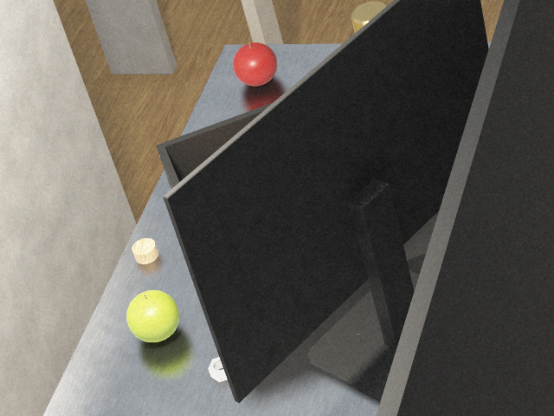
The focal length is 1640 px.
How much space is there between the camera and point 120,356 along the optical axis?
2.437 meters

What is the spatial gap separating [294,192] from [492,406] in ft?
1.210

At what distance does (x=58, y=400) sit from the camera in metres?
2.396

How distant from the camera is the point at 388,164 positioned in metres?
2.189

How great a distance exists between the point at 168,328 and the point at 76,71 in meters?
0.890

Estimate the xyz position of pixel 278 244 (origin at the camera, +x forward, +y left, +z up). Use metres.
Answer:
(2.073, -0.002, -0.047)

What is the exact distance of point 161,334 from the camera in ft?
7.897

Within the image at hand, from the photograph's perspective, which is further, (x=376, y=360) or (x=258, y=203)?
(x=376, y=360)

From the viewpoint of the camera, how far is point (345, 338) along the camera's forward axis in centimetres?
234.7

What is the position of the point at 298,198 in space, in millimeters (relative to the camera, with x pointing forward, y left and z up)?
(2072, -27, 12)

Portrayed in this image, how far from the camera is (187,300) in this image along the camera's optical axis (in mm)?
2497

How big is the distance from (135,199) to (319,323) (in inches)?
80.72

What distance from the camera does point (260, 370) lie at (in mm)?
2132

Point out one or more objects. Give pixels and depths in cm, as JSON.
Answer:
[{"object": "monitor", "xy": [332, 198], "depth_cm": 212.4}]

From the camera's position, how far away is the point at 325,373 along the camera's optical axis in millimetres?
2315

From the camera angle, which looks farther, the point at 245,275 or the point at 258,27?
the point at 258,27

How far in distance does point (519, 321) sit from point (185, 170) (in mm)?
699
